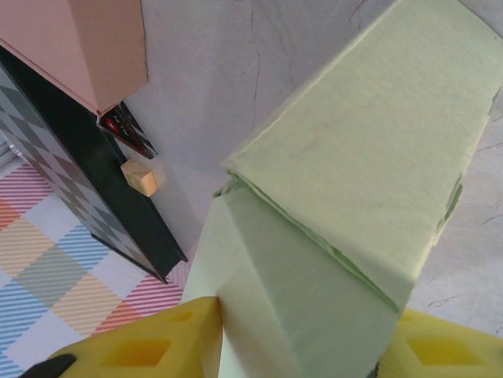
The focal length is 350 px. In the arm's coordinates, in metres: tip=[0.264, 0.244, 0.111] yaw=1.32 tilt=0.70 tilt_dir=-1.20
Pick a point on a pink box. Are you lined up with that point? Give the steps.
Pink box: at (70, 18)
Going straight down, the gripper lands at: (288, 315)
Gap right in the picture ≈ -0.160 m
Gap up in the picture ≈ 0.023 m
Picture right, in the arm's axes = (cos(yaw), sin(yaw)) = (cos(1.32), sin(1.32)) = (0.248, 0.969)
Picture up, in the arm's axes = (-sin(yaw), cos(yaw)) = (-0.969, 0.248)
Move = gap right × picture right + gap up × picture up = -0.160 × (0.248, 0.969) + 0.023 × (-0.969, 0.248) = (-0.062, -0.149) m
Goal = tip + move = (0.264, 0.244) + (-0.062, -0.149) = (0.202, 0.095) m
Length of the move = √((-0.062)² + (-0.149)²) = 0.161 m
Lined up (within 0.02 m)? 0.161 ≥ 0.02, so no
